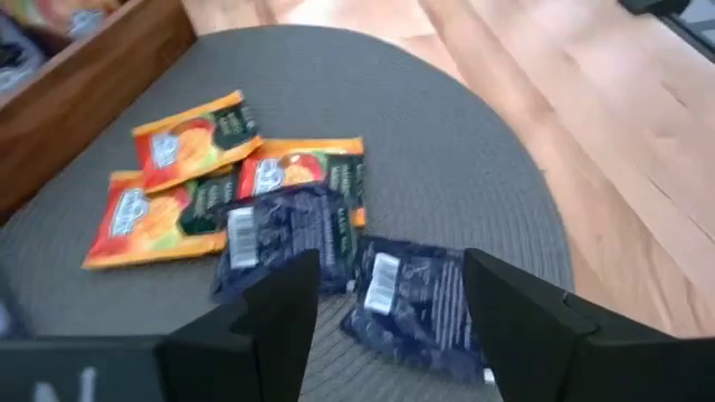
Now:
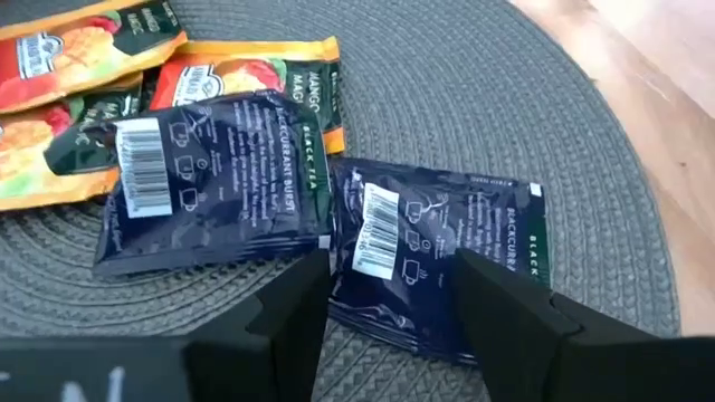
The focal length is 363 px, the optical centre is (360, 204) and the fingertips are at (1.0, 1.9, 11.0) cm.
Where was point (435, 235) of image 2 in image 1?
[420, 286]
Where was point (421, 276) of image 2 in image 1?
[410, 310]
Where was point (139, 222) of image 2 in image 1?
[237, 270]
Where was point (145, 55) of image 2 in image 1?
[234, 151]
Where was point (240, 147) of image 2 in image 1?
[298, 224]
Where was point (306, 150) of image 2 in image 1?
[340, 225]
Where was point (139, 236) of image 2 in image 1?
[237, 279]
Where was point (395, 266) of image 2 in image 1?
[392, 304]
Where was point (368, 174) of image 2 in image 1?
[379, 246]
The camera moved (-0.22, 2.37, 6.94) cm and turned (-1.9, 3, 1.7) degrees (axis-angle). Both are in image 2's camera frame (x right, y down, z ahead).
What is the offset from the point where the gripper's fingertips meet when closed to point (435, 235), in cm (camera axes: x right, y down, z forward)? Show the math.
Same point in image 1: (420, 286)
Lens distortion: small
Corrected for the turn = (420, 286) rotated by (1.9, -3, -1.7) degrees = (402, 271)
Disparity in y = 271 - 235 = 36 px
Pixels from centre = 271 - 204 = 67 px
Depth = (focal length * move down - pixels from centre * move ahead) / disparity = (363 * 2.37 - 67 * 6.94) / 36 = (860.31 - 464.98) / 36 = 395.33 / 36 = 11.0 cm
Right of the camera = (x - centre x) * depth / focal length = (435 - 360) * 11.0 / 363 = 2.3 cm
Down from the camera = (y - centre y) * depth / focal length = (235 - 204) * 11.0 / 363 = 0.9 cm
From the fingertips = (right, down, depth) - fingertips = (2.3, 0.9, 11.0) - (1.0, 1.9, 11.0) = (1.3, -1.0, 0.0) cm
Between the fingers? yes
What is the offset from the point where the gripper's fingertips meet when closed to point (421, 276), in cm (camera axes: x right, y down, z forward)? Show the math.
Same point in image 1: (410, 310)
Lens distortion: small
Corrected for the turn = (410, 310) rotated by (1.9, -3, -1.7) degrees = (393, 295)
Disparity in x = 393 - 421 = -28 px
Pixels from centre = 393 - 360 = 33 px
Depth = (focal length * move right - pixels from centre * move ahead) / disparity = (363 * (-0.22) - 33 * 6.94) / (-28) = (-79.86 - 229.02) / (-28) = -308.88 / (-28) = 11.0 cm
Right of the camera = (x - centre x) * depth / focal length = (421 - 360) * 11.0 / 363 = 1.8 cm
Down from the camera = (y - centre y) * depth / focal length = (276 - 204) * 11.0 / 363 = 2.2 cm
From the fingertips = (right, down, depth) - fingertips = (1.8, 2.2, 11.0) - (1.0, 1.9, 11.0) = (0.8, 0.3, 0.0) cm
Between the fingers? yes
